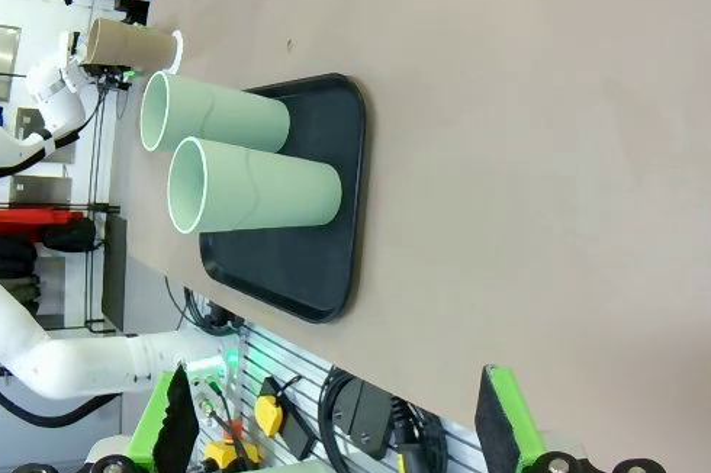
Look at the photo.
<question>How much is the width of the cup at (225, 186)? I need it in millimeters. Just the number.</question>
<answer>73</answer>
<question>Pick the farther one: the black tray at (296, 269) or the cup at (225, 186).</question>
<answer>black tray</answer>
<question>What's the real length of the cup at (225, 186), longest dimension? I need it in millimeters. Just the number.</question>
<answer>173</answer>
